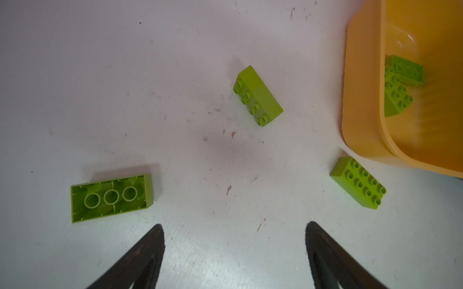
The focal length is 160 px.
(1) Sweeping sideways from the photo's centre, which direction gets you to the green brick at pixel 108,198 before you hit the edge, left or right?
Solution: Left.
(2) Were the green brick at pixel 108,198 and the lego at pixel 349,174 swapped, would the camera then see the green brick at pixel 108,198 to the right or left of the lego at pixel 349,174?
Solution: Right.
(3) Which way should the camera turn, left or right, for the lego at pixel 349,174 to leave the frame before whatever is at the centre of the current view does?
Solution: Left.
